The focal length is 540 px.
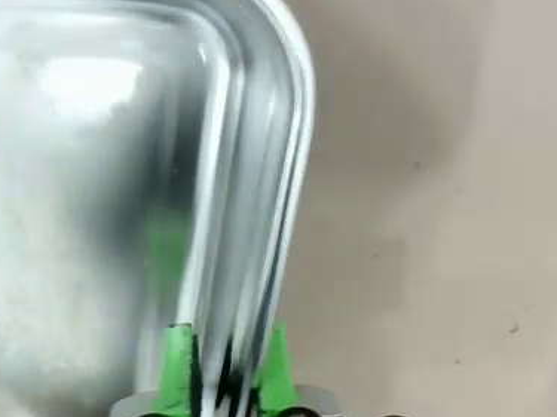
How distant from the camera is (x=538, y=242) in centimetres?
18.5

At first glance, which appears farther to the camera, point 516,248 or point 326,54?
point 516,248

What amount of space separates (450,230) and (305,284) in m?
0.053

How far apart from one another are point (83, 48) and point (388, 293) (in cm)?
12.3

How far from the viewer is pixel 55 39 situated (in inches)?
5.37

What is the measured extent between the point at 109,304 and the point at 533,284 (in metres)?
0.155

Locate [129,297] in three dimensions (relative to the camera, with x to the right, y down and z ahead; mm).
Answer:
(-47, 28, 166)

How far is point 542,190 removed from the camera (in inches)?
7.02

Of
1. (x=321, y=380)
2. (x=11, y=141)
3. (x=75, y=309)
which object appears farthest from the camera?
(x=321, y=380)

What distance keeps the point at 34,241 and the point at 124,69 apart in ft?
0.196

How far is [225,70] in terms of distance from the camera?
146 mm

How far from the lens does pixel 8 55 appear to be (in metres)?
0.136

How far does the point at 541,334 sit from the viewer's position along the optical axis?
0.652 ft

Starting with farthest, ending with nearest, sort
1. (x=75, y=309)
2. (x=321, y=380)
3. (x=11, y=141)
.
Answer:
(x=321, y=380), (x=75, y=309), (x=11, y=141)

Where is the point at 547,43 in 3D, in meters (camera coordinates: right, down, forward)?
(0.091, -0.057, 0.162)

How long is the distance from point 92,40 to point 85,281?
0.074 m

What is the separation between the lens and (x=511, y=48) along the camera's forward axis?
6.33 inches

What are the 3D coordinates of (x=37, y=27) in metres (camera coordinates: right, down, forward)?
(-0.066, -0.052, 0.135)

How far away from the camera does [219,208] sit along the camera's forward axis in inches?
6.16

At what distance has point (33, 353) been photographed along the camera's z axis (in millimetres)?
167

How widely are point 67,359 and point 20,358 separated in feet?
0.058

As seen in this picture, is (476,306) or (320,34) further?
(476,306)

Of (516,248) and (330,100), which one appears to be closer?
(330,100)
